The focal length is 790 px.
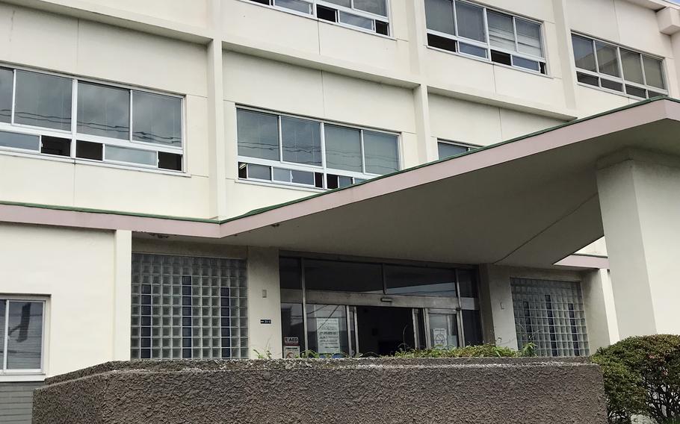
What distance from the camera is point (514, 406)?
244 inches

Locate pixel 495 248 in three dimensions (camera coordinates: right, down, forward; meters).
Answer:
(3.09, 0.73, 15.60)

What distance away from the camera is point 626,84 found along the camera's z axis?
21812 millimetres

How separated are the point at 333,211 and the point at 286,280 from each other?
312 centimetres

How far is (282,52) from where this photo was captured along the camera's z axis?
15.3 metres

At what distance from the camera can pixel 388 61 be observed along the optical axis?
1725cm

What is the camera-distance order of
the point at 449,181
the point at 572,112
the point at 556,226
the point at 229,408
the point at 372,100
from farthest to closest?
the point at 572,112 → the point at 372,100 → the point at 556,226 → the point at 449,181 → the point at 229,408

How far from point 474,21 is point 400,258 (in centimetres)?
699

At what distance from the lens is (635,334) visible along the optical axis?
33.8ft

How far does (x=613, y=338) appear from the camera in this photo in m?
18.5

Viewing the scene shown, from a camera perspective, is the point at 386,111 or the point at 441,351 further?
the point at 386,111

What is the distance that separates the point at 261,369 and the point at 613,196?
716 centimetres

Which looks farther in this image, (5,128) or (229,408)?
(5,128)

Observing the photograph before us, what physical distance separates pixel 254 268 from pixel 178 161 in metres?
2.34

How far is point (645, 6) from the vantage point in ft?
74.8

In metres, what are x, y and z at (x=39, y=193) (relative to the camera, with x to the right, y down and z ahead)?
(-4.70, -0.29, 12.28)

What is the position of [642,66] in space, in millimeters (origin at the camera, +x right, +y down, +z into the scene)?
(8608, -4139, 22375)

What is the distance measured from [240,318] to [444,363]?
810 cm

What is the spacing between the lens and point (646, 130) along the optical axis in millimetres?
9742

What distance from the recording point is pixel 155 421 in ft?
14.9

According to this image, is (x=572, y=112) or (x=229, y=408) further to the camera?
(x=572, y=112)

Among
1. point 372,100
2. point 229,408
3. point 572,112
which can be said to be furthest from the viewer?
point 572,112

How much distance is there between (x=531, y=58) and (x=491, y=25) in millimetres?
1429
